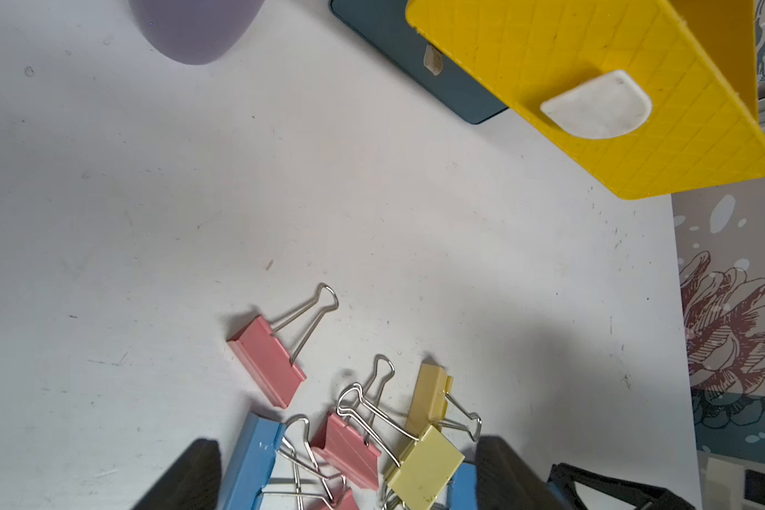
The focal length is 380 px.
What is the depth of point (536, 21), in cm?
14.5
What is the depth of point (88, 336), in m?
0.202
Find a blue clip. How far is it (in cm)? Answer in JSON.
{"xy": [250, 470], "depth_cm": 22.1}
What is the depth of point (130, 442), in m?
0.203
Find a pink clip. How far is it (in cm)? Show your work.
Location: (339, 442)
Edge pixels: (320, 428), (379, 478)
Size in the image = √((379 - 320)² + (478 - 428)²) = 77 px
True size ≈ 5.5 cm
Depth = focal length · true size / size in the image = 380 · 5.5 / 77 = 27.1 cm
